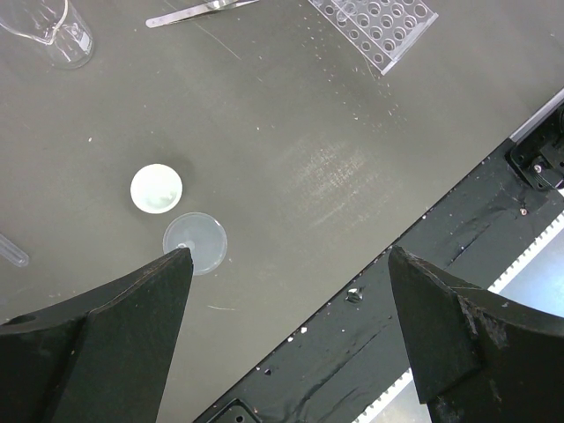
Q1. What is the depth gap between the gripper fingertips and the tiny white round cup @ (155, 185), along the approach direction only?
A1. about 5.6 in

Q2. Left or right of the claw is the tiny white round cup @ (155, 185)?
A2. left

